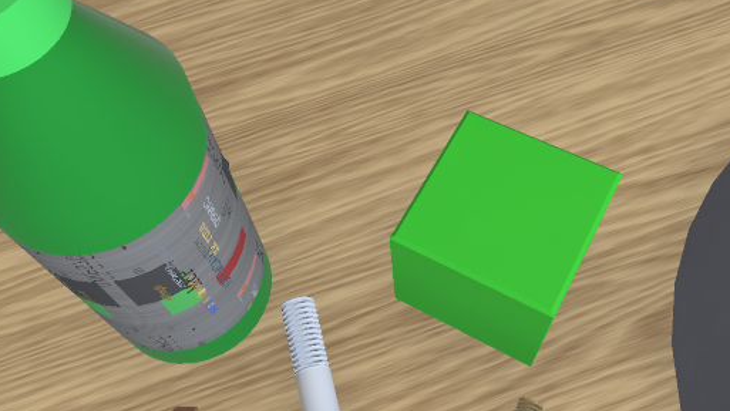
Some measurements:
Operator: Camera distance of the bottle seen at 88,154?
Robot: Approx. 0.156 m
Operator: Work out how far the cube seen at 498,233 is from the camera's viewpoint.
Robot: Approx. 0.215 m
Operator: Hey, which is nearer the camera, pixel 363,175 or pixel 78,50?
Robot: Pixel 78,50
Operator: Kindly provide the distance between pixel 296,4 and the cube seen at 498,233.
Robot: Approx. 0.165 m
Operator: how far between the bottle seen at 88,154 and pixel 669,266
Robot: Approx. 0.197 m
Operator: What's the camera depth reading for pixel 296,4?
Robot: Approx. 0.330 m
